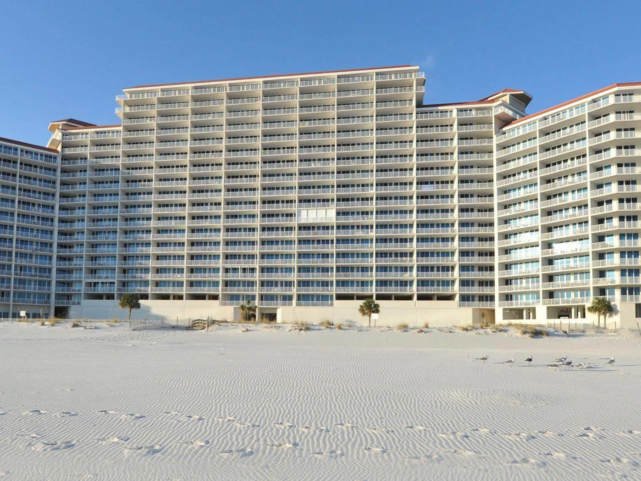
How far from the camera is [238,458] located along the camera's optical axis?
15.9 m

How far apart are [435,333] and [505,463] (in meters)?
42.2

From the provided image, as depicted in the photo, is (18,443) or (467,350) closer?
(18,443)

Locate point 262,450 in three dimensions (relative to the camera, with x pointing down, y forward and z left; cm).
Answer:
(485, 1650, 136)

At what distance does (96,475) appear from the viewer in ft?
47.4

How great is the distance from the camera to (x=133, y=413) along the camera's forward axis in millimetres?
19506

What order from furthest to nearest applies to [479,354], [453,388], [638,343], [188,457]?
[638,343], [479,354], [453,388], [188,457]

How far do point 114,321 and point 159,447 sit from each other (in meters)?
58.1

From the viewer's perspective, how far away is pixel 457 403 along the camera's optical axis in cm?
2170

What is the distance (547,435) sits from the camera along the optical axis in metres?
18.3

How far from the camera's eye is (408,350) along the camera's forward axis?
38450 millimetres

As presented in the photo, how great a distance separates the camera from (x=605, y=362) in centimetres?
3363

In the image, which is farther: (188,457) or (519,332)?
(519,332)

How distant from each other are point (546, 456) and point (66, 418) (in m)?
12.1

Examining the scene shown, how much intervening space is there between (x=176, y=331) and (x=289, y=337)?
11.0m

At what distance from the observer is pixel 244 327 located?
64810 mm

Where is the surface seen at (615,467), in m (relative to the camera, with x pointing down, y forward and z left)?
(4.98, 15.96, -6.49)

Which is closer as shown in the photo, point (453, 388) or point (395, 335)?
point (453, 388)

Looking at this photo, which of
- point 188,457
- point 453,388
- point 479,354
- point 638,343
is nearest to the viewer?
point 188,457

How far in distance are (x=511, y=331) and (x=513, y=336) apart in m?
3.49

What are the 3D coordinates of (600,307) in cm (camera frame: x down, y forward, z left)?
(706, 7595, -2972)

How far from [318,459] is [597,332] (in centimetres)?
5136

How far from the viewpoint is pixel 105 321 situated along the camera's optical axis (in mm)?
72691
